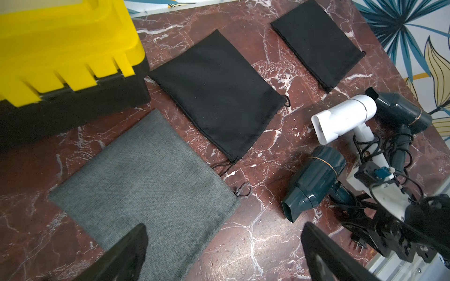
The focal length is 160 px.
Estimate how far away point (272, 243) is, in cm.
31.6
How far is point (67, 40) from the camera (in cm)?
15.4
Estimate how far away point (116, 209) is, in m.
0.271
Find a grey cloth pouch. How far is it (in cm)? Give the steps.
Location: (147, 182)
Opposite edges: (101, 152), (198, 257)
Size in pixels = sqrt((198 - 101)**2 + (257 - 152)**2) = 143 px
Real size ~ 24.6 cm
Distance from the camera = focal length * real size / size in pixels = 160 * 24.6 / 143 = 27.5 cm
